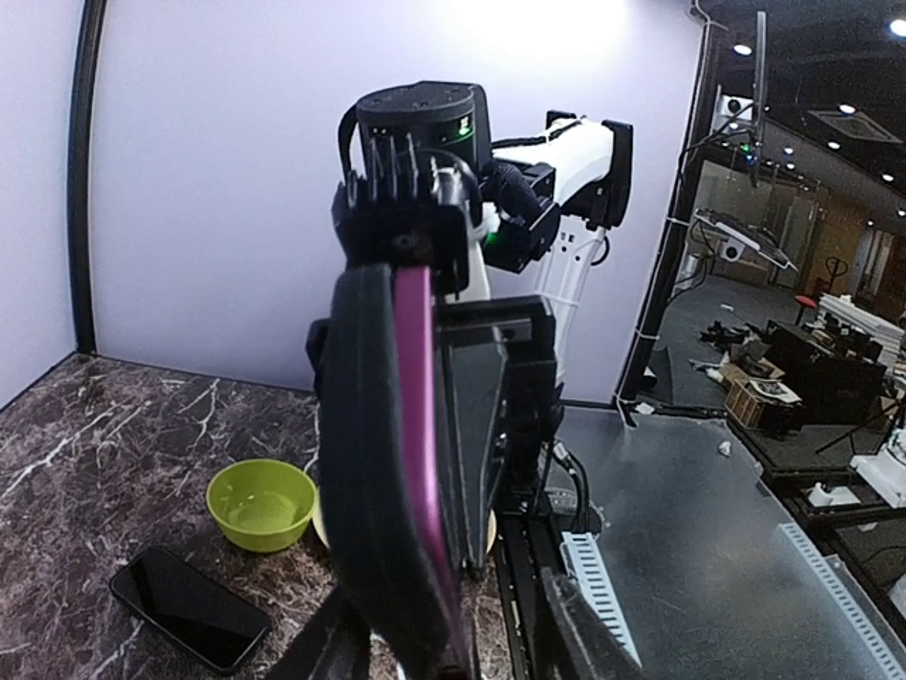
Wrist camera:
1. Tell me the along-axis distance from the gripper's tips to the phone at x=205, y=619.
5.8 inches ahead.
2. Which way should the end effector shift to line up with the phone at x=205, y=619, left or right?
Going by the photo, left.
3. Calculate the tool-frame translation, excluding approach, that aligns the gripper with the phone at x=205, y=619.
Go 8.1 inches to the left and 10.5 inches down.
